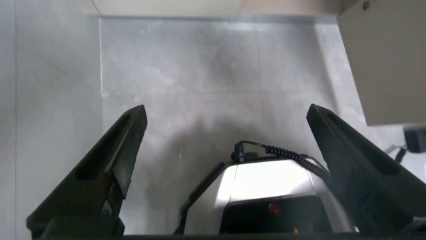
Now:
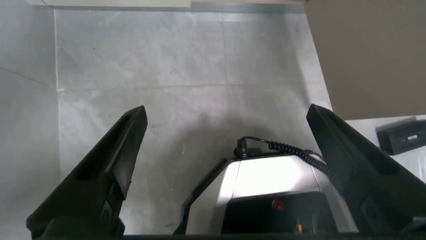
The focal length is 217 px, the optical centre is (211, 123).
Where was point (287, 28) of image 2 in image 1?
[316, 38]
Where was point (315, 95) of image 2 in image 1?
[343, 101]
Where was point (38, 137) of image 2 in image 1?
[89, 141]
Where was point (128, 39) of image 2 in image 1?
[168, 46]
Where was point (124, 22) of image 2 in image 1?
[165, 30]
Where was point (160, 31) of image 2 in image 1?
[199, 40]
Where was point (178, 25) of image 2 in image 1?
[216, 34]
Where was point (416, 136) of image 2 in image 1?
out of view
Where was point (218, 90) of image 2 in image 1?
[253, 96]
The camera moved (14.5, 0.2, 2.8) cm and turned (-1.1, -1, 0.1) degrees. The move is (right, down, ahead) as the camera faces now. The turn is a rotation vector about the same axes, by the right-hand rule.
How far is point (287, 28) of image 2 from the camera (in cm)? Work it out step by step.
In image 1: (316, 38)
Lens distortion: small
With the camera's turn undone = (316, 38) rotated by (1.1, 1, -0.1) degrees = (321, 32)
Shift in x = 321 - 287 = 34 px
Pixels from centre = 321 - 211 = 110 px
Depth = (focal length × move right - pixels from centre × move ahead) / shift = (217 × 14.5 - 110 × 2.8) / 34 = (3146.5 - 308) / 34 = 2838.5 / 34 = 83.5 cm
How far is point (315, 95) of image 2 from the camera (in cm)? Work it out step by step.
In image 1: (343, 101)
Lens distortion: small
With the camera's turn undone = (343, 101) rotated by (1.1, 1, -0.1) degrees = (348, 96)
Shift in x = 348 - 315 = 33 px
Pixels from centre = 348 - 211 = 137 px
Depth = (focal length × move right - pixels from centre × move ahead) / shift = (217 × 14.5 - 137 × 2.8) / 33 = (3146.5 - 383.6) / 33 = 2762.9 / 33 = 83.7 cm
